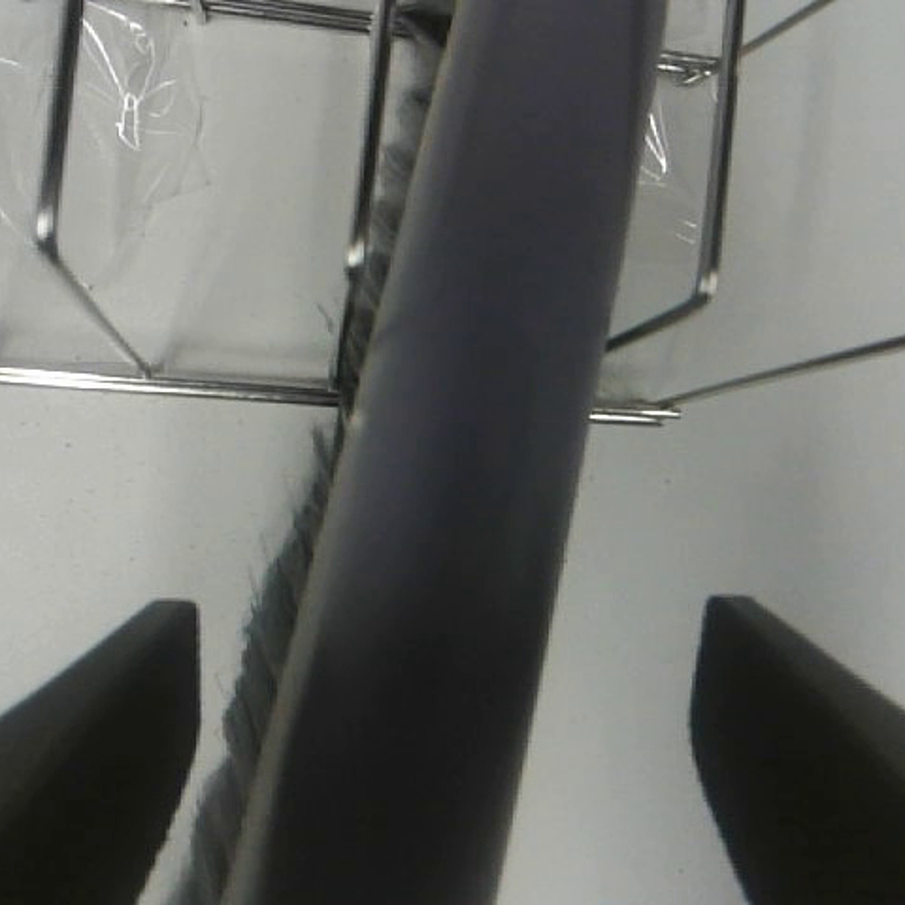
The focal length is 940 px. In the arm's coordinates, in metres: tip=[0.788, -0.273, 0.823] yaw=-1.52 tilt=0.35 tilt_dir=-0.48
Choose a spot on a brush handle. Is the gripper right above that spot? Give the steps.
Brush handle: pixel (381, 800)
Going straight down, the gripper lands at: (448, 664)
Gap right in the image: about -0.010 m
Gap up in the image: about -0.009 m
Image right, in the arm's axes = (cos(yaw), sin(yaw)) = (cos(-1.52), sin(-1.52)) = (0.051, -0.999)
Image up, in the arm's axes = (-sin(yaw), cos(yaw)) = (0.999, 0.051)
Move = gap right * image right + gap up * image up = -0.010 * (0.051, -0.999) + (-0.009) * (0.999, 0.051) = (-0.010, 0.010) m
Target = tip + move = (0.788, -0.273) + (-0.010, 0.010) = (0.778, -0.263) m
Distance to move = sqrt((-0.010)^2 + 0.010^2) = 0.014 m
Lined up (within 0.02 m)? 0.014 < 0.02, so yes
